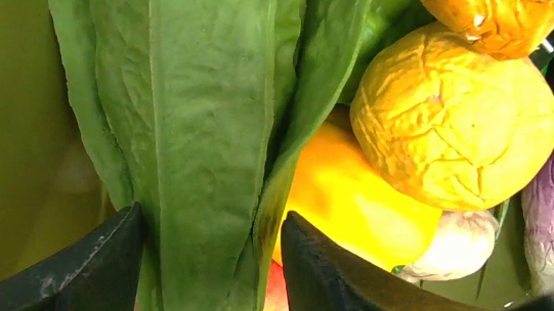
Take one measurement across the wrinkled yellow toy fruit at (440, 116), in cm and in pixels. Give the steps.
Physical span ≈ 5.6 cm
Endpoints: (359, 85), (547, 158)
Span in the image = √((547 − 359)² + (158 − 85)²) = 202 px
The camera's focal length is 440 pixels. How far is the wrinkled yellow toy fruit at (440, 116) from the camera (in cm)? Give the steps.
Depth = focal length × physical span ÷ span in the image = 440 × 5.6 ÷ 202 = 12.2 cm
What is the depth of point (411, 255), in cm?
16.3
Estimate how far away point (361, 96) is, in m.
0.133
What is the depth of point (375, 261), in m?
0.166
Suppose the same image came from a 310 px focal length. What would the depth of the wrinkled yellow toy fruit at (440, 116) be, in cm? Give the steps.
Depth = focal length × physical span ÷ span in the image = 310 × 5.6 ÷ 202 = 8.6 cm
